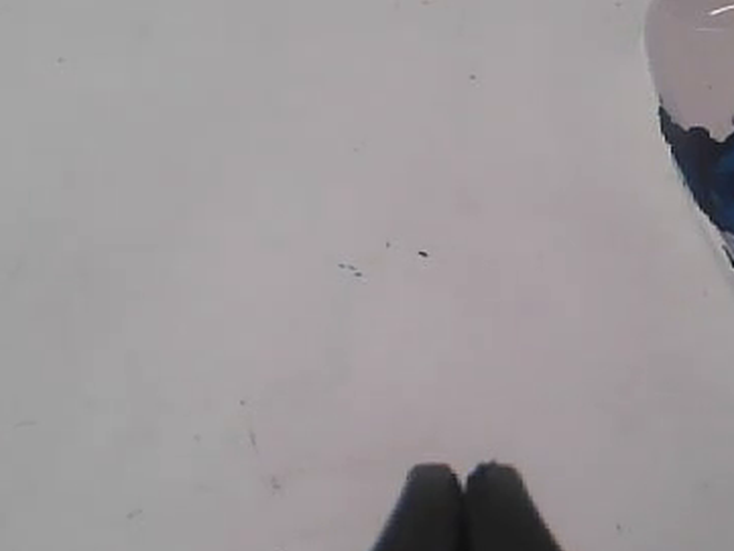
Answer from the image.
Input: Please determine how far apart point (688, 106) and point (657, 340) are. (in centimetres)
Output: 11 centimetres
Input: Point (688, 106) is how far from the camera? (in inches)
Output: 14 inches
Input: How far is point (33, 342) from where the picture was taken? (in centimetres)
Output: 30 centimetres
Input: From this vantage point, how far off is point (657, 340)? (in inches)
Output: 12 inches
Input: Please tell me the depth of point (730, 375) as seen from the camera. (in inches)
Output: 11 inches
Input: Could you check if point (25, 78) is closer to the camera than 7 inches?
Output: no
